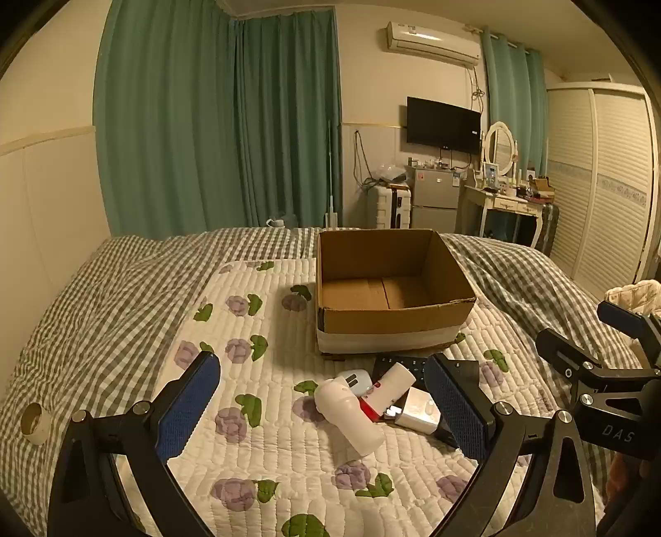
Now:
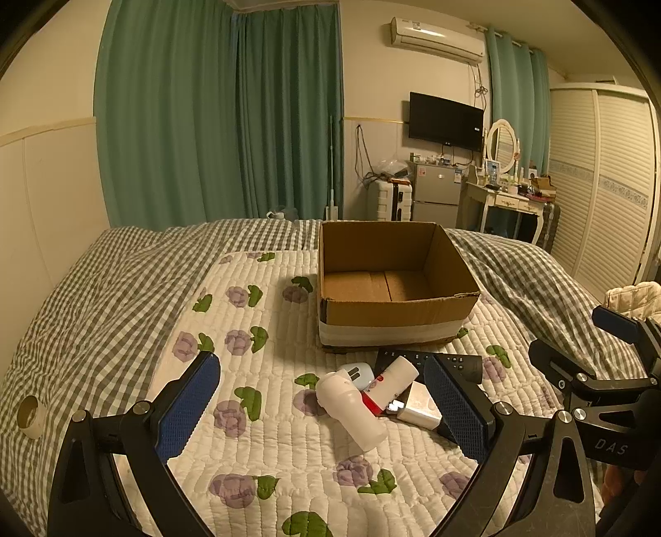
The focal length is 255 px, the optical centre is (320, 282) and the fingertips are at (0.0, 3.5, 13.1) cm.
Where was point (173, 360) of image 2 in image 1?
[175, 368]
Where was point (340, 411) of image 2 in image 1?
[338, 416]
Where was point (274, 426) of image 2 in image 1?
[274, 431]
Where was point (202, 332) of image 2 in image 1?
[203, 341]
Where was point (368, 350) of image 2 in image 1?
[366, 357]
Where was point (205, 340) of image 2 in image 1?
[206, 349]
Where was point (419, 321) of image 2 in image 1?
[416, 327]
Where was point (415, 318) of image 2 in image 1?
[412, 325]
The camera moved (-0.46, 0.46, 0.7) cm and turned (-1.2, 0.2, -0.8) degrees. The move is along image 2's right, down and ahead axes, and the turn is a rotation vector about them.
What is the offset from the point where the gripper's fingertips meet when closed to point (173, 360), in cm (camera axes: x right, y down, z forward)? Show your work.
Match in image 1: (175, 368)
Lens distortion: too large to triangulate
Depth ≈ 25.9 cm
Right of the camera ≈ -17.6 cm
Down from the camera ≈ 9.3 cm
From the fingertips = (right, down, depth) - fingertips = (-17.6, 9.3, 25.9) - (0.0, 3.5, 13.1) = (-17.6, 5.8, 12.8) cm
Between the fingers? no
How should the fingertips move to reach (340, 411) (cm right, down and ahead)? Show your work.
Match in image 1: (338, 416)
Lens distortion: too large to triangulate
Depth ≈ 24.4 cm
Right of the camera ≈ 2.1 cm
Down from the camera ≈ 13.5 cm
From the fingertips = (right, down, depth) - fingertips = (2.1, 13.5, 24.4) - (0.0, 3.5, 13.1) = (2.1, 10.0, 11.3) cm
Between the fingers? no
